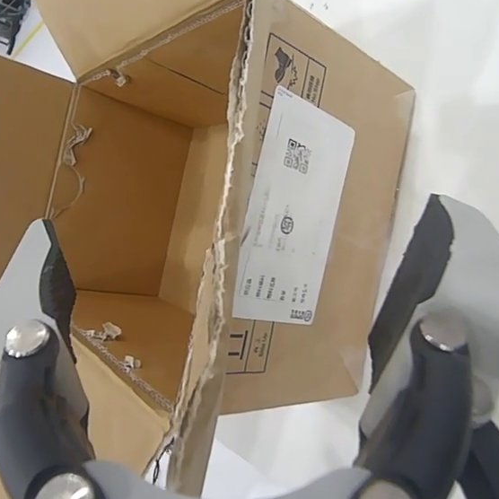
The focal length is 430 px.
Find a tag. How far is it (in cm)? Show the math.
Location: (298, 185)
Endpoints: (268, 320), (315, 107)
Size in the image = √((315 - 268)² + (320 - 107)²) = 218 px
Actual size ≈ 12.6 cm
Distance from the camera = focal length × actual size / size in the image = 430 × 12.6 / 218 = 24.9 cm
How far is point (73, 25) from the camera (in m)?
0.394
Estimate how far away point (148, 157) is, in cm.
50.7
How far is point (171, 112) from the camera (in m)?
0.483
